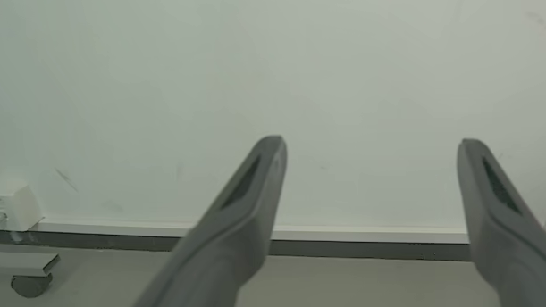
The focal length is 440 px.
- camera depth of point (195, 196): 90 cm
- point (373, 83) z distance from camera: 66 cm
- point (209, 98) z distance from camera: 78 cm
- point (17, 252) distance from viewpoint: 106 cm
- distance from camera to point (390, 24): 61 cm
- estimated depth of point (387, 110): 67 cm
